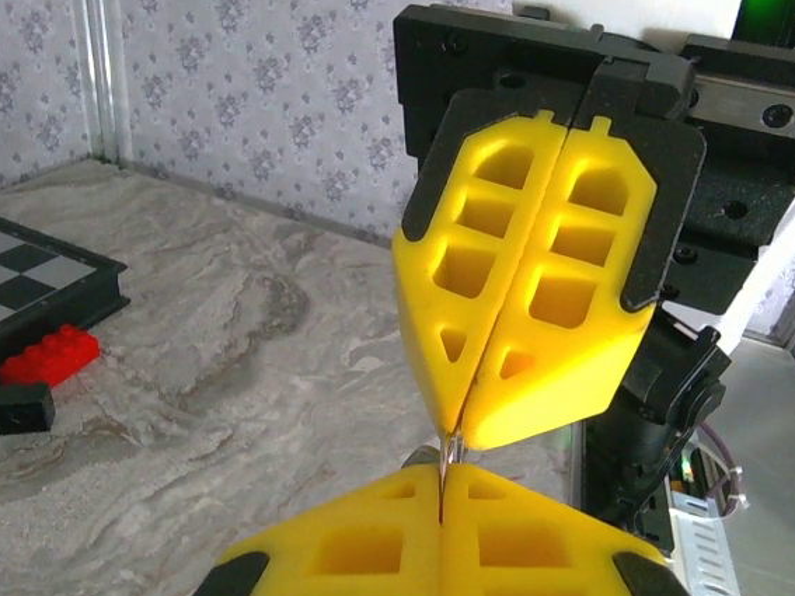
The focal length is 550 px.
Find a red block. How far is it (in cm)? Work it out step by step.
Location: (63, 352)
Endpoints: (38, 344), (61, 382)
Span in the image = √((61 − 38)² + (382 − 344)²) = 44 px
True span ≈ 3.6 cm
Depth = focal length × true span ÷ span in the image = 550 × 3.6 ÷ 44 = 45.0 cm
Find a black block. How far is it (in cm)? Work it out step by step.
Location: (23, 408)
Endpoints: (20, 384), (23, 432)
Span in the image = √((23 − 20)² + (432 − 384)²) = 48 px
True span ≈ 3.5 cm
Depth = focal length × true span ÷ span in the image = 550 × 3.5 ÷ 48 = 40.1 cm
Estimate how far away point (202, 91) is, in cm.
77.7
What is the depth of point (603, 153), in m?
0.11
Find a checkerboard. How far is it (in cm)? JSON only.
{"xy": [38, 283], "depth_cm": 46.8}
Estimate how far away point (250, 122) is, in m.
0.78
